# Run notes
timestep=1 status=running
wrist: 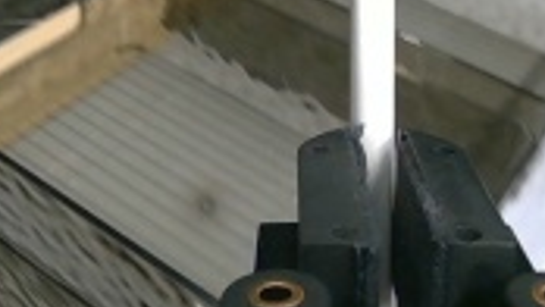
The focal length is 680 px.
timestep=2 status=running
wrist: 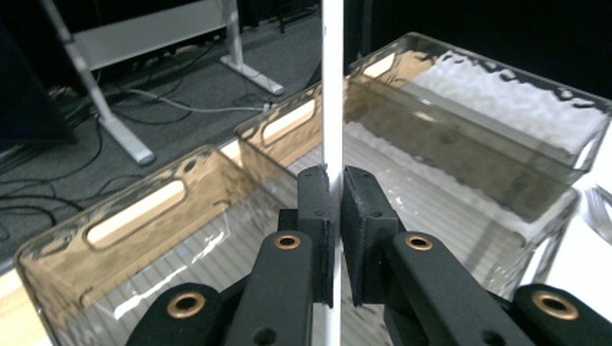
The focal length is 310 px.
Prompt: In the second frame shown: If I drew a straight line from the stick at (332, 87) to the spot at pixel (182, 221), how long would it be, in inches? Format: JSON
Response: {"answer_in": 9.5}

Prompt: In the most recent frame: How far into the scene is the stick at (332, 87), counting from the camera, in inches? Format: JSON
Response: {"answer_in": 4.0}

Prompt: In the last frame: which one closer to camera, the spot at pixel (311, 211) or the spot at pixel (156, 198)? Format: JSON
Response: {"answer": "spot at pixel (311, 211)"}

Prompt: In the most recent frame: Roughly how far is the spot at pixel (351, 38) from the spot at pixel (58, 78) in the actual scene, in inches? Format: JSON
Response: {"answer_in": 54.4}

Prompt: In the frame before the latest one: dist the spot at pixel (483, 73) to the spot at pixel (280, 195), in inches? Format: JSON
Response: {"answer_in": 4.8}

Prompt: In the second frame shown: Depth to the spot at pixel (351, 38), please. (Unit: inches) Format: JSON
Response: {"answer_in": 56.2}

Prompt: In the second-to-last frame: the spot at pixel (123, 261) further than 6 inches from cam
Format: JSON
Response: {"answer": true}

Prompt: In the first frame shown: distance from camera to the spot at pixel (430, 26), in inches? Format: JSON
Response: {"answer_in": 18.7}

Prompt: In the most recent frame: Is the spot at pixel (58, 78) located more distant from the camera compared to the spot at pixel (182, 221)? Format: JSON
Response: {"answer": true}

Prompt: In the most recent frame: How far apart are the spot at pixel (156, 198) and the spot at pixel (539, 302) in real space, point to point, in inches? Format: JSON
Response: {"answer_in": 10.5}

